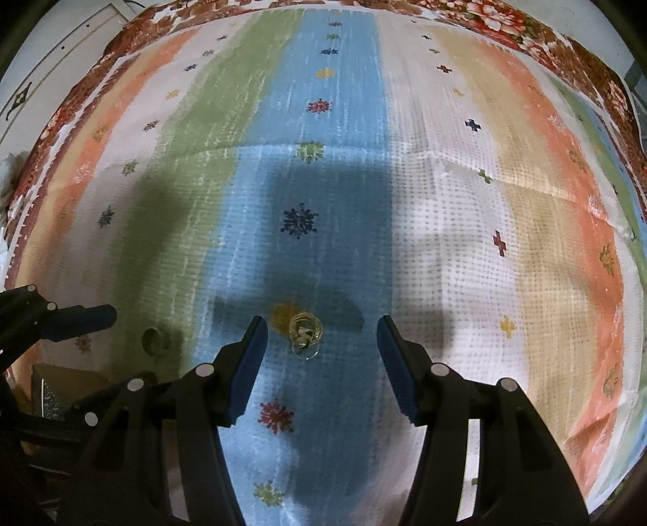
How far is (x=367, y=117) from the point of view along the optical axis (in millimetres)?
179

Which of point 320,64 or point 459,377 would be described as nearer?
point 459,377

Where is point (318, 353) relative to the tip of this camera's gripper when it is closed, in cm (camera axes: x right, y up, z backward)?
(-0.4, -1.4, 0.0)

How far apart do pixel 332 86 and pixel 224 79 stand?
0.131 metres

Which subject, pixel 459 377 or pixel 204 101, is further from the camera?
pixel 204 101

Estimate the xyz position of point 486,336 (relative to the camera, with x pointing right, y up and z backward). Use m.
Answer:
(0.101, -0.046, -0.125)

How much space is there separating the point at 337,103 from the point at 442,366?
21.1 centimetres

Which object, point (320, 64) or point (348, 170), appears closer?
point (348, 170)

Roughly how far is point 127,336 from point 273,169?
0.549 feet

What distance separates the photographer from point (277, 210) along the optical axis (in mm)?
158

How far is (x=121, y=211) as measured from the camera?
6.55 inches

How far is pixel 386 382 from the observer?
0.122 m

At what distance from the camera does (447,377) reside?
0.231 feet

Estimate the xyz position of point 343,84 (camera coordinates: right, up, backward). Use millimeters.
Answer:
(19, 171, -195)

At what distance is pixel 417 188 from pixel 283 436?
0.178 metres

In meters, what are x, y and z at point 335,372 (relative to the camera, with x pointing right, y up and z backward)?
(0.006, -0.060, -0.126)

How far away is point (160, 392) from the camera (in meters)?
0.064

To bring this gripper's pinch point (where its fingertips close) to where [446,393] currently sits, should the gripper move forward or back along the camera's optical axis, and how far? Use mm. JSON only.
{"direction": "back", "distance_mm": 66}

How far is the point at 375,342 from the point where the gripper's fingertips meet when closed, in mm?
28

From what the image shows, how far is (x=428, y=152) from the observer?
16.5 centimetres

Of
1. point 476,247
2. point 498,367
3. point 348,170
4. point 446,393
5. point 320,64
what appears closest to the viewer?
point 446,393

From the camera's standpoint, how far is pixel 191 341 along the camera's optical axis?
13.5 centimetres

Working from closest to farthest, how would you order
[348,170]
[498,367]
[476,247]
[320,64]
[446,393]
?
[446,393] → [498,367] → [476,247] → [348,170] → [320,64]

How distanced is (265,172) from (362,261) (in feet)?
0.305

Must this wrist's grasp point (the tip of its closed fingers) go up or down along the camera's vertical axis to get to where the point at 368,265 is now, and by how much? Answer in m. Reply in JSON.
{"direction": "up", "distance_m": 0.034}

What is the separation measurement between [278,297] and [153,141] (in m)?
0.215

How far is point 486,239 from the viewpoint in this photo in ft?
0.476
